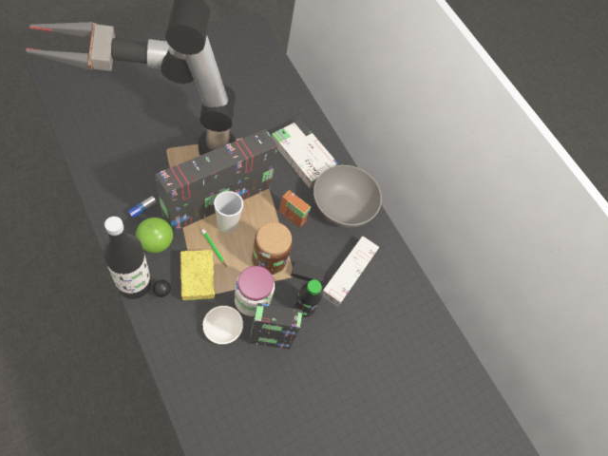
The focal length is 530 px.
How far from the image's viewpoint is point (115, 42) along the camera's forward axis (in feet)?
3.779

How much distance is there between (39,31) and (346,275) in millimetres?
1877

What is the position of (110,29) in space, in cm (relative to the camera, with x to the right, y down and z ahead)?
(-41.4, -42.5, 116.1)

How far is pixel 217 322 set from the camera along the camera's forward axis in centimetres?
123.6

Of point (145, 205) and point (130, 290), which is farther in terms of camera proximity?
point (145, 205)

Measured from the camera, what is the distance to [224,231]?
1.335 meters

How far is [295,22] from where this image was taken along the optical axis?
1824 millimetres

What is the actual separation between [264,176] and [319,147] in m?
0.206

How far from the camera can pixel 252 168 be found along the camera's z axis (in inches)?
50.30

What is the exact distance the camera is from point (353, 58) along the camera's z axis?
1576 mm

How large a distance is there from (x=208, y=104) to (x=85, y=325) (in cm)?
97.0

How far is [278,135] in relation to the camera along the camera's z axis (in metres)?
1.464

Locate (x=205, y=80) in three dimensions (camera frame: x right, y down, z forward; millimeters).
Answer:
(-215, -323, 1176)

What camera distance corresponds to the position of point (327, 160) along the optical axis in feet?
4.763

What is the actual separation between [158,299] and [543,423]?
1.035m

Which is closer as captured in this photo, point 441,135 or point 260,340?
point 260,340

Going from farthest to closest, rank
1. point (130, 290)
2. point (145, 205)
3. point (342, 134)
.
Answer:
1. point (342, 134)
2. point (145, 205)
3. point (130, 290)
